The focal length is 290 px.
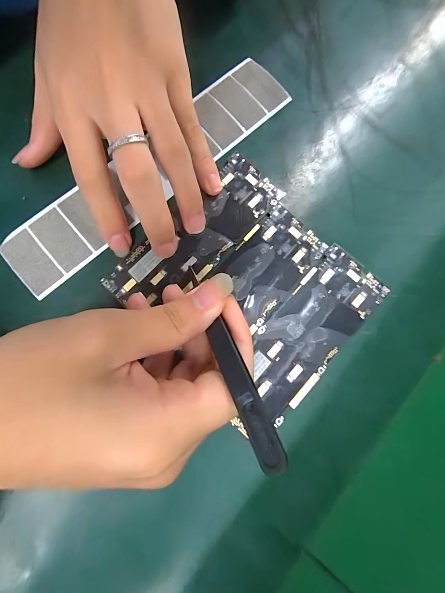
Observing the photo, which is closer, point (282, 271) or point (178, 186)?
point (178, 186)

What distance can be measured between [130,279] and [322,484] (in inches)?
6.27

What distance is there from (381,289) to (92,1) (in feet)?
0.730

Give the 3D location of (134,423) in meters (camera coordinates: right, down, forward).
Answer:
(-0.030, 0.043, 0.107)

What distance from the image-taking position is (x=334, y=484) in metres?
0.177

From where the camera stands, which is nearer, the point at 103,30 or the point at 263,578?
the point at 103,30

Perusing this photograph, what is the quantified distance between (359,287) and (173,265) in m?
0.117

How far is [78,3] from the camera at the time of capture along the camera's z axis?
0.126 meters

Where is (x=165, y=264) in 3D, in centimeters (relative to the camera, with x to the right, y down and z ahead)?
(-3.6, -2.2, 18.5)

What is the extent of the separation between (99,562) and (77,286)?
0.493 feet

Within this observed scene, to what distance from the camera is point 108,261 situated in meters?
0.184

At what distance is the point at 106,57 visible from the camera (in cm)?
13.3

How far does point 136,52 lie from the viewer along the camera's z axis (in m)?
0.139

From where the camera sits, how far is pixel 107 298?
0.598ft

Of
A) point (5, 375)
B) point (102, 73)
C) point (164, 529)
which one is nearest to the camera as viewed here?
point (5, 375)

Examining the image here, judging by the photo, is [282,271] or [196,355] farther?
[282,271]

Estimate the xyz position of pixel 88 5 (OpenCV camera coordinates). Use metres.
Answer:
(-0.066, -0.143, 0.126)

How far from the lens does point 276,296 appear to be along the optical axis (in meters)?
0.187

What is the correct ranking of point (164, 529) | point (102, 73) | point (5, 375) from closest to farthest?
point (5, 375) < point (102, 73) < point (164, 529)

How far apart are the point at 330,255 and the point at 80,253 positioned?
0.526ft

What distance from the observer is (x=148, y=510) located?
0.179 meters

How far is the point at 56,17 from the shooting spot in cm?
13.1

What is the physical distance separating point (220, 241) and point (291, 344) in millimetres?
77
